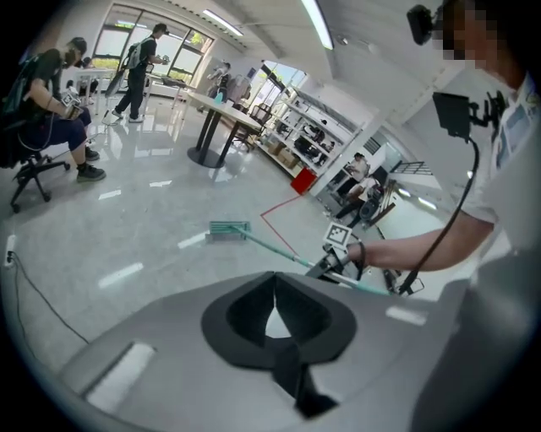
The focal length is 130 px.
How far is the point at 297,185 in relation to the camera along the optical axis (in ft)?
7.679

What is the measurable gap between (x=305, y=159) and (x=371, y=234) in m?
3.269

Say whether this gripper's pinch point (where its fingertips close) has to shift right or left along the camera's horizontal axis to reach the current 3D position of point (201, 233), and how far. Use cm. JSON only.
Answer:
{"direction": "left", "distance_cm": 51.1}

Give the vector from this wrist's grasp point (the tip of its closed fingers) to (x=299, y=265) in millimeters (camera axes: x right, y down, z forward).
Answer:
(272, 434, 1066)

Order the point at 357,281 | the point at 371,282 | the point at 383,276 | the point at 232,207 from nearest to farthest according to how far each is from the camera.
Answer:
1. the point at 357,281
2. the point at 232,207
3. the point at 371,282
4. the point at 383,276

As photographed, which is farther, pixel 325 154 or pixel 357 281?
pixel 325 154

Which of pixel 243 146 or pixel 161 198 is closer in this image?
pixel 161 198

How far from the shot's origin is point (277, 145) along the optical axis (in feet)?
8.314

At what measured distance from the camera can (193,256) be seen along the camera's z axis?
2.395 feet

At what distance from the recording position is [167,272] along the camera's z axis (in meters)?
0.574

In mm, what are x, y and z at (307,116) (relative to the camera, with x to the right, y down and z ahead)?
(746, -2042, 2175)

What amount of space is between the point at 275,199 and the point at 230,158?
96.7 cm

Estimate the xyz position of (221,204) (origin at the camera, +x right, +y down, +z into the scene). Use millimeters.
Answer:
(-457, -101, 1148)

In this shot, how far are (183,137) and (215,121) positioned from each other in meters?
0.902

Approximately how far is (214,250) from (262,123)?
2804 mm

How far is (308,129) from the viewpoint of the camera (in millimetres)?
2148

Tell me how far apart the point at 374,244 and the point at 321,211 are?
2.314m

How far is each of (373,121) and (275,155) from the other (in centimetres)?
217.3

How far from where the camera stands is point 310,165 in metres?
2.378

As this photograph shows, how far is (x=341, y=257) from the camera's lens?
290mm

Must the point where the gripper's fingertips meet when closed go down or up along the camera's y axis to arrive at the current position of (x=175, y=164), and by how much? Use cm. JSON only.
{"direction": "up", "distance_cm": 60.1}

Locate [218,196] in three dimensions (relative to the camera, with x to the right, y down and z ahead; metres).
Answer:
(-0.514, -0.189, 1.196)

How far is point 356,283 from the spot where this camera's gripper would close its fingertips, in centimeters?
26.9

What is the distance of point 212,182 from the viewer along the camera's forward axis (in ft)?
4.162

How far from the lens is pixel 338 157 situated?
2306mm

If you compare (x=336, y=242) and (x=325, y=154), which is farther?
(x=325, y=154)

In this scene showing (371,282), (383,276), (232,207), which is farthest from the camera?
(383,276)
